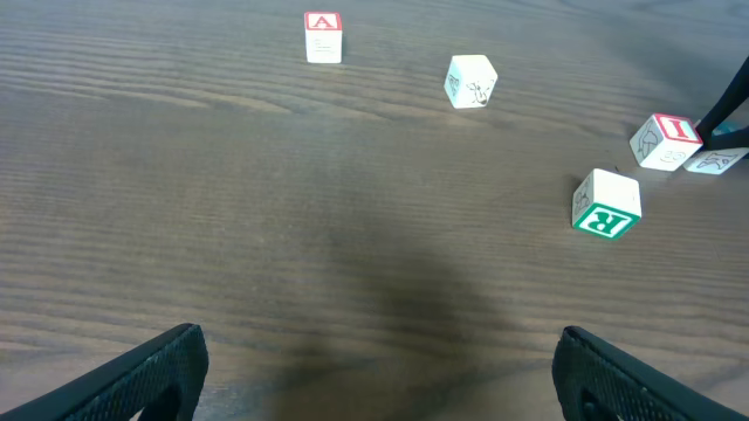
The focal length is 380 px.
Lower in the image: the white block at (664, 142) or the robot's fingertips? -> The robot's fingertips are lower in the image.
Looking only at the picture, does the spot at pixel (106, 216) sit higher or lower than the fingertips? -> In the picture, the spot at pixel (106, 216) appears higher than the fingertips.
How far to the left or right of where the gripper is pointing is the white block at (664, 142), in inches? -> Roughly 8.4 inches right for the white block at (664, 142).
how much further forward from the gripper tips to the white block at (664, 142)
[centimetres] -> 20.3 centimetres from the fingertips.
